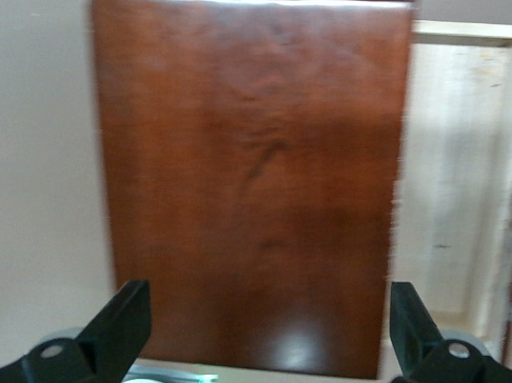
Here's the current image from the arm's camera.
The approach depth from the fingertips to the drawer seen at [472, 187] is about 25.8cm.
To center on the drawer seen at [472, 187], the arm must translate right.
